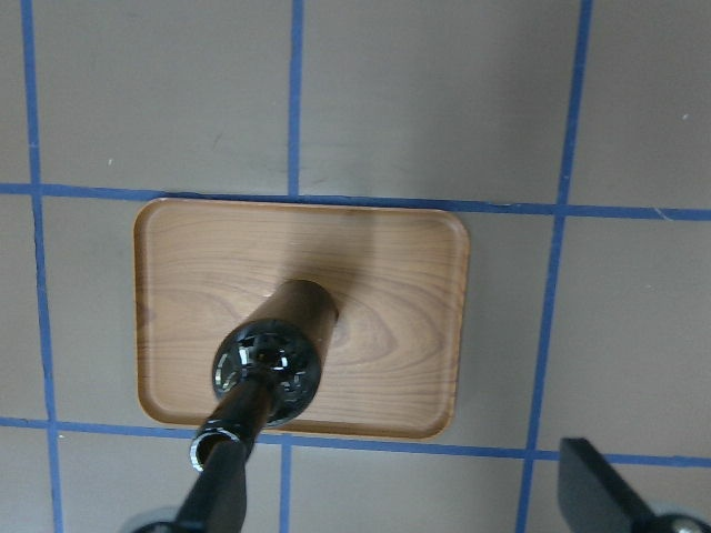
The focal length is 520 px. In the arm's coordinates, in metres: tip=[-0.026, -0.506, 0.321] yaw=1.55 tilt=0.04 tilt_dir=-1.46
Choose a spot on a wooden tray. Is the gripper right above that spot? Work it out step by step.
Wooden tray: pixel (213, 258)
Going straight down, the gripper lands at: (389, 287)
Error right in the picture ≈ -0.167 m
Error up in the picture ≈ 0.031 m
Picture right, in the arm's axes = (cos(yaw), sin(yaw)) = (cos(1.55), sin(1.55)) = (0.021, 1.000)
Picture up, in the arm's axes = (-sin(yaw), cos(yaw)) = (-1.000, 0.021)
Move = error right * picture right + error up * picture up = -0.167 * (0.021, 1.000) + 0.031 * (-1.000, 0.021) = (-0.035, -0.166) m
Target = tip + move = (-0.026, -0.506) + (-0.035, -0.166) = (-0.061, -0.672) m
Distance to move = sqrt((-0.035)^2 + (-0.166)^2) = 0.170 m
Lined up (within 0.02 m)? 0.170 >= 0.02, so no
